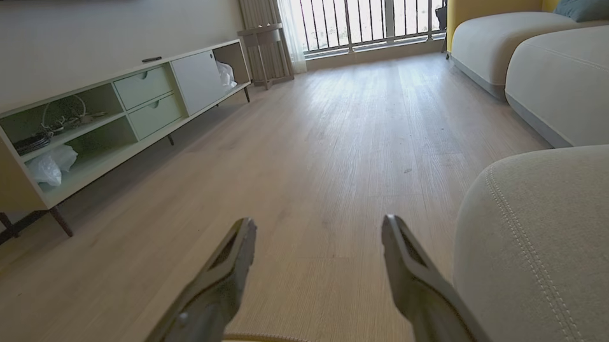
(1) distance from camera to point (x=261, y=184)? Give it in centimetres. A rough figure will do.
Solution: I'd estimate 130 cm.
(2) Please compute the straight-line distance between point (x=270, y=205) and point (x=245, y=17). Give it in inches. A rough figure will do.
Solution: My estimate is 114 in.
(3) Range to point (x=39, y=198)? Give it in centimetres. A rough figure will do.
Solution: Looks like 112 cm.
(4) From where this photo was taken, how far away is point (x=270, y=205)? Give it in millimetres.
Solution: Around 1133 mm.
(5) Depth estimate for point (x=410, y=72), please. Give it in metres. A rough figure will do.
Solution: Close to 2.59 m.
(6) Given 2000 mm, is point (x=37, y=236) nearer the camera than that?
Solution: yes
